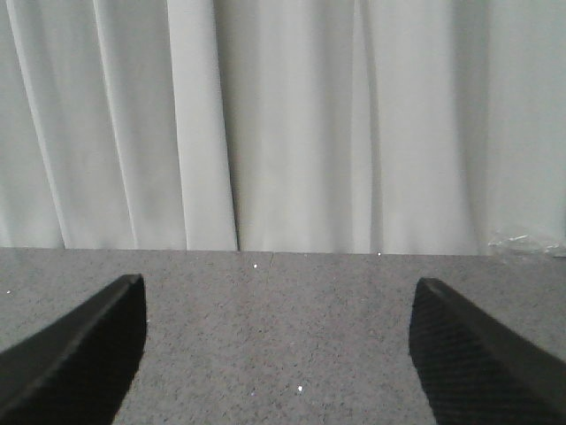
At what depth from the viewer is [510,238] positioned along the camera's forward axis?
763mm

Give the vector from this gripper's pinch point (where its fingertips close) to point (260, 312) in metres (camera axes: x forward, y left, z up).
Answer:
(0.516, 0.030, -0.132)

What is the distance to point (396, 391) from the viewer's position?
19.54 inches

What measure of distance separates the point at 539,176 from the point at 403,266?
0.26 metres

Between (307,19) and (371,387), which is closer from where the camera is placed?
(371,387)

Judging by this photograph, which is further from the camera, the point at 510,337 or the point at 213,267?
the point at 213,267

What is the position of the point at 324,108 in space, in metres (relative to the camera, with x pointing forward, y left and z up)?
(0.698, -0.068, 0.145)

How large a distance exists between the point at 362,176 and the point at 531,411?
68.3cm

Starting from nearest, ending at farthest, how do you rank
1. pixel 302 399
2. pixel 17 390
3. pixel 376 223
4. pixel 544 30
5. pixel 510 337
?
1. pixel 17 390
2. pixel 510 337
3. pixel 302 399
4. pixel 544 30
5. pixel 376 223

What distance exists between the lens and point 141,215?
0.79 metres

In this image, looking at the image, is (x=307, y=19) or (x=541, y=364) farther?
(x=307, y=19)

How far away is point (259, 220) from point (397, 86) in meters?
0.32

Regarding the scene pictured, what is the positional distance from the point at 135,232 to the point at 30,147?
229 millimetres

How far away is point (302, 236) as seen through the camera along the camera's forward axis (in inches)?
31.02

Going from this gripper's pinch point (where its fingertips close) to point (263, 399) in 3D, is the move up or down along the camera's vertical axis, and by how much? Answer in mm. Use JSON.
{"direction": "down", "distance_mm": 192}

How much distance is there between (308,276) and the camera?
2.350 feet

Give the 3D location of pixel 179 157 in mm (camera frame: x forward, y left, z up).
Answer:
(757, 175, 73)

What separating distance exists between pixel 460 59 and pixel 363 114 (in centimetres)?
15.8

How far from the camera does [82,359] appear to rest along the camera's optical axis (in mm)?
85

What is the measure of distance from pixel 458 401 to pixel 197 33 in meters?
0.66

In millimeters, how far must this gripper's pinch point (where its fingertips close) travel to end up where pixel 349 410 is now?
411

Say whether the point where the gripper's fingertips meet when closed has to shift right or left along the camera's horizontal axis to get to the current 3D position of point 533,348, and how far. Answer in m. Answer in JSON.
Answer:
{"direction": "right", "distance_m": 0.048}

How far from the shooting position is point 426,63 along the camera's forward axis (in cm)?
65.9

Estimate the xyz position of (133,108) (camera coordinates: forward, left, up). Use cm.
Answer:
(71.3, 23.9, 14.8)

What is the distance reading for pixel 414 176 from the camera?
0.73 metres

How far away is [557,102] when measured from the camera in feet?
2.19

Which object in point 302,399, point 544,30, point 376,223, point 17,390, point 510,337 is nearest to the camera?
point 17,390
